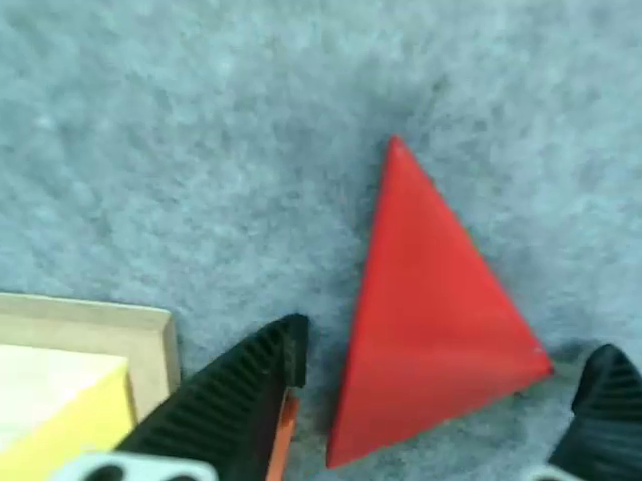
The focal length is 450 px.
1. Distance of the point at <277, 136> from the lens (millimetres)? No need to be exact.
The camera is 91 millimetres from the point at <277, 136>.
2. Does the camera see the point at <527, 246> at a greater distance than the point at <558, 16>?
yes
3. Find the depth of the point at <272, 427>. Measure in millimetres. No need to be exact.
Approximately 100 millimetres.
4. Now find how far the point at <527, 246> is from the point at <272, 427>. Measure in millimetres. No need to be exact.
The distance is about 69 millimetres.
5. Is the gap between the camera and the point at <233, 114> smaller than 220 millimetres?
yes
